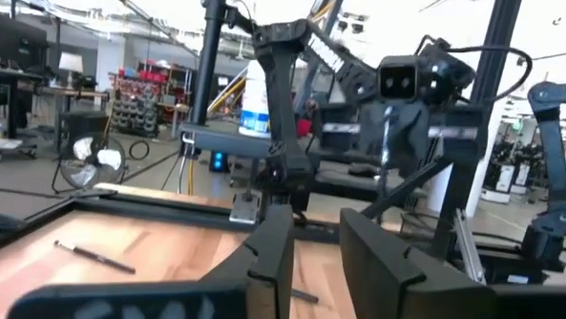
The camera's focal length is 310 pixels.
Input: Estimate the camera's range to pixel [557, 29]. No need to be exact. Say it as you would aloud.
Output: Four hundred eleven centimetres
Input: From this vantage point, how far off is pixel [399, 133]? No need to be exact. Say it as you would aloud.
Output: Thirty-three centimetres
Input: Verify: pixel [143, 77] has smaller depth from the camera than pixel [446, 180].
Output: Nope
